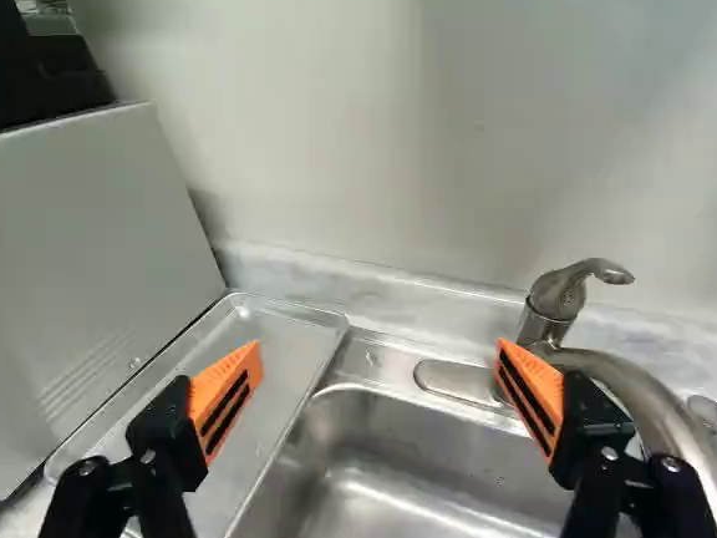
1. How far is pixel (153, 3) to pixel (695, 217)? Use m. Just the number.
0.667
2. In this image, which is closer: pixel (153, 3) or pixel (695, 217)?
pixel (695, 217)
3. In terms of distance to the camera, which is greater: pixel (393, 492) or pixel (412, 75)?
pixel (393, 492)
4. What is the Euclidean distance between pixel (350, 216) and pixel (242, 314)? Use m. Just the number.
0.264
